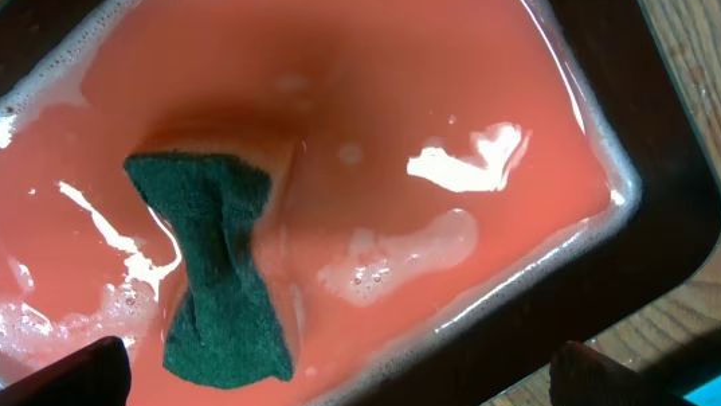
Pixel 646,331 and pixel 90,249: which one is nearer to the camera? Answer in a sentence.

Weighing pixel 646,331 against pixel 90,249 for camera distance, the nearer is pixel 90,249.

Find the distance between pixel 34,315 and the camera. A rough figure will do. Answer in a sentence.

The distance between the lens and pixel 34,315 is 16cm.

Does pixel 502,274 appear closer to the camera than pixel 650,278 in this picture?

Nope.

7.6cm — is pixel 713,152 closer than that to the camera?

Nope.

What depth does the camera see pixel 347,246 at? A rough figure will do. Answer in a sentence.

The camera is separated from pixel 347,246 by 17cm.

